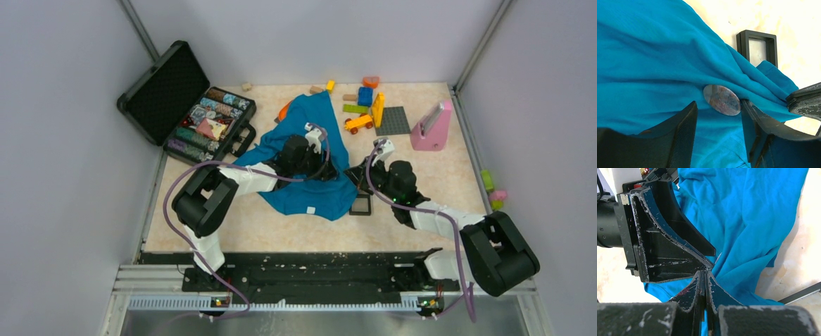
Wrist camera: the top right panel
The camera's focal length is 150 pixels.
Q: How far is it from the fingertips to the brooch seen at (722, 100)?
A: 0.6 centimeters
